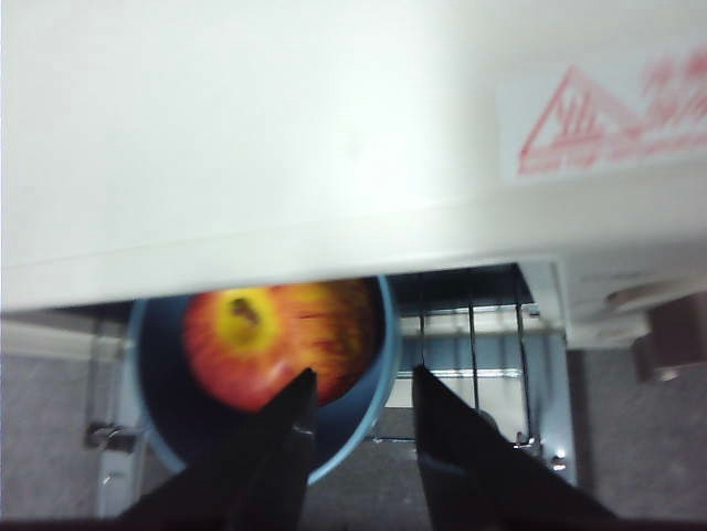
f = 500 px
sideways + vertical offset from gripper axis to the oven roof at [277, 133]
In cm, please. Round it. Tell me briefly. 2 centimeters left and 6 centimeters up, then it's aligned.
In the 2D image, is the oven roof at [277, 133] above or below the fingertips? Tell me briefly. In the 2D image, the oven roof at [277, 133] is above the fingertips.
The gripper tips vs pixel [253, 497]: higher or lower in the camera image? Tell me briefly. In the camera image, the gripper tips appear higher than pixel [253, 497].
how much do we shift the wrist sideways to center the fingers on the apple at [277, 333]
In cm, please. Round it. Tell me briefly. About 3 centimeters left.
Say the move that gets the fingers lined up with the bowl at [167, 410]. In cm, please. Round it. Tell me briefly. Approximately 8 centimeters left and 6 centimeters down.
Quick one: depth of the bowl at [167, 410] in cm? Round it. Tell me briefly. Roughly 20 centimeters.
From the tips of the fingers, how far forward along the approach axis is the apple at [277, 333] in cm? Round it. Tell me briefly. 5 centimeters ahead.
